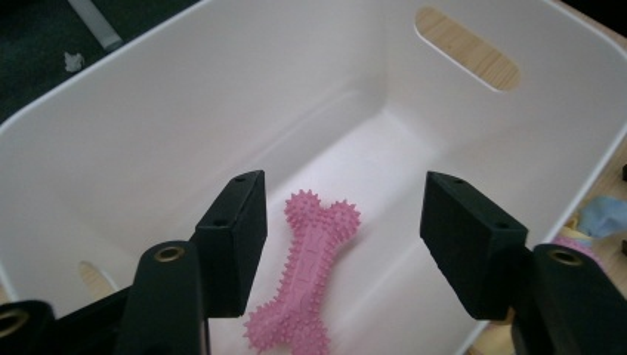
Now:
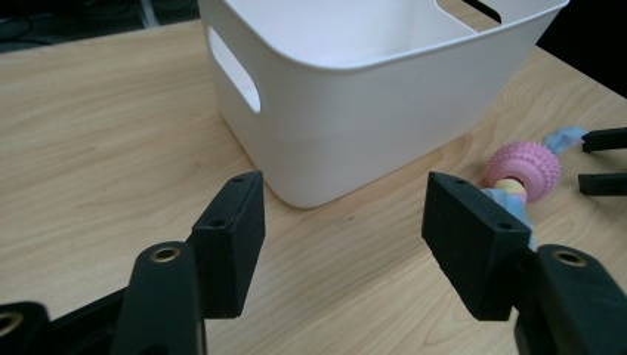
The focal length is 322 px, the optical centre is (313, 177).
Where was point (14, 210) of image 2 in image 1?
out of view
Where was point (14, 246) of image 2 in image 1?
out of view
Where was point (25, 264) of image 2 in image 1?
out of view
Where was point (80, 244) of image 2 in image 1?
out of view
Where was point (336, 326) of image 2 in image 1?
out of view
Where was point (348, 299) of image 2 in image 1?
out of view
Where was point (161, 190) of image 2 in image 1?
out of view
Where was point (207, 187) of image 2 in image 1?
out of view
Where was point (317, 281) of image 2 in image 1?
out of view
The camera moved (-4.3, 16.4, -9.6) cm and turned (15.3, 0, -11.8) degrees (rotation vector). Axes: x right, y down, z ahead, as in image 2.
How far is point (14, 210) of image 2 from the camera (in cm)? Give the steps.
Match in image 1: out of view, so can't triangulate
Depth by eye ≈ 24.0 cm
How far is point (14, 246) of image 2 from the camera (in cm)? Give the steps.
Match in image 1: out of view, so can't triangulate
Depth by eye ≈ 22.5 cm
